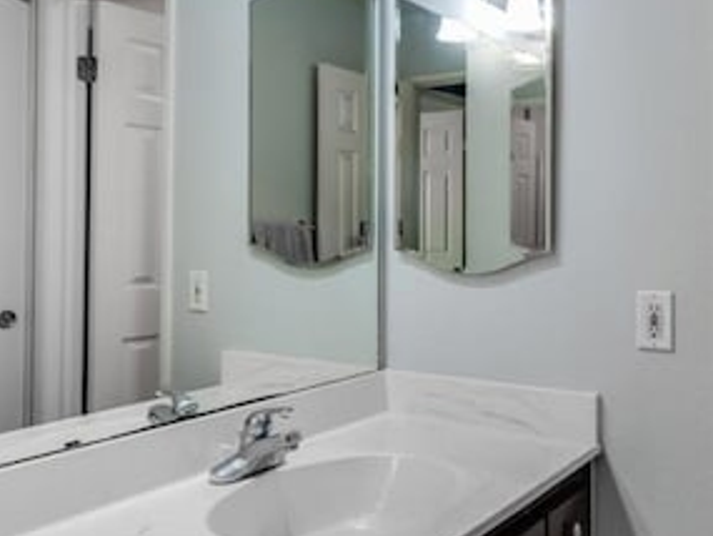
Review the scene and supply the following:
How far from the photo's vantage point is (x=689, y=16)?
49.8 inches

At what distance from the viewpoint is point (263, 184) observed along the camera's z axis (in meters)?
1.60

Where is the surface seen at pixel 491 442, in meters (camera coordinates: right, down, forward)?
(0.30, 0.37, 1.51)

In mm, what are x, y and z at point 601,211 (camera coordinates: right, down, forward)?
(518, -118, 1417)

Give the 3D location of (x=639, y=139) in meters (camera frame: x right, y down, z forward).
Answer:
(0.58, -0.26, 1.35)

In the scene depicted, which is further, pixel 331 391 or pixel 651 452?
pixel 331 391

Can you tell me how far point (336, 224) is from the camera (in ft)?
5.69

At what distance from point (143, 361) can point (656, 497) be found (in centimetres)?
101

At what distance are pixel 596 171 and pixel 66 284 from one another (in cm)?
99

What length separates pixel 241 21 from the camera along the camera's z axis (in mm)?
1515

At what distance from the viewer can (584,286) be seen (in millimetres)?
1452

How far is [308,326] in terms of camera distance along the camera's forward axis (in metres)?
1.67

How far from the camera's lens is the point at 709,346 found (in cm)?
129

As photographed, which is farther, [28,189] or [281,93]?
[281,93]

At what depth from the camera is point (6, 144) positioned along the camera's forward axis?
3.78ft

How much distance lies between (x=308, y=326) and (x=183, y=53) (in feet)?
2.10

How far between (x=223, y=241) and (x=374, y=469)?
55cm

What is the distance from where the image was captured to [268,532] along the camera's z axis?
52.7 inches

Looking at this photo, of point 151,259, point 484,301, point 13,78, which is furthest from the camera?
point 484,301

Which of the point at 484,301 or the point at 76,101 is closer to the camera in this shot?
the point at 76,101

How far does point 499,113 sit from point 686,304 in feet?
1.94

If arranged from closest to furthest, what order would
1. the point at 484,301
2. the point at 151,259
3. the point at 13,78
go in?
1. the point at 13,78
2. the point at 151,259
3. the point at 484,301

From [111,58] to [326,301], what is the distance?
2.29 feet
